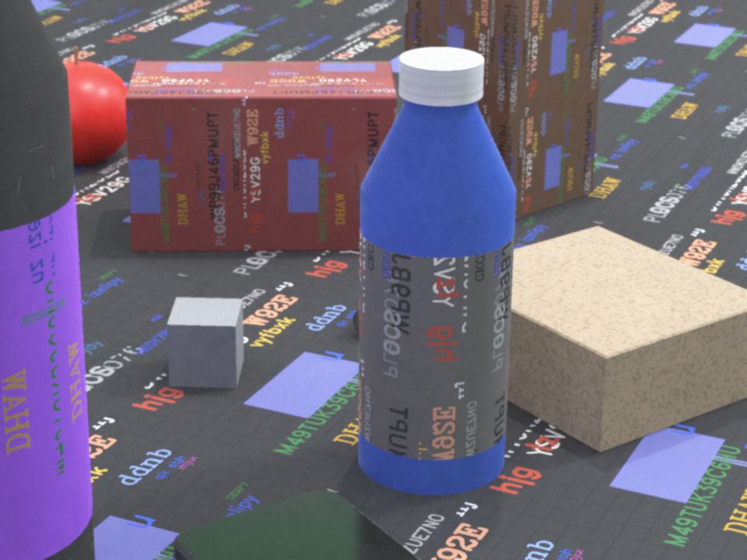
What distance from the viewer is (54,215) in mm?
529

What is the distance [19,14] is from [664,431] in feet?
1.105

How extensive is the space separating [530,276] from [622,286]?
39mm

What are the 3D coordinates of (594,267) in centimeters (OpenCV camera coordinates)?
(9.5, -0.5, 77.9)

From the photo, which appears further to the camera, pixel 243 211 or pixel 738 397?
pixel 243 211

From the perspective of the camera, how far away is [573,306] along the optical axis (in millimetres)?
741

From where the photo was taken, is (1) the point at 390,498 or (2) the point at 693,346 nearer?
(1) the point at 390,498

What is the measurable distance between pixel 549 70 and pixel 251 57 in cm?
34.8

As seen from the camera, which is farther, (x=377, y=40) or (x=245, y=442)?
(x=377, y=40)

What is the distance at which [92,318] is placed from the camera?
828mm

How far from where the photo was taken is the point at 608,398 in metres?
0.705

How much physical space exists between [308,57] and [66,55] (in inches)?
6.45

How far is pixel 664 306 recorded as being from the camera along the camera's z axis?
74.2cm

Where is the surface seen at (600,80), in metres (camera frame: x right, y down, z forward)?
(0.148, -0.131, 1.189)

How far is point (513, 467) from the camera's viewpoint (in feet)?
2.302

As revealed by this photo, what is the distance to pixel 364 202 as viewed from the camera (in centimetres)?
65.6

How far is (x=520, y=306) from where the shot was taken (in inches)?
29.15
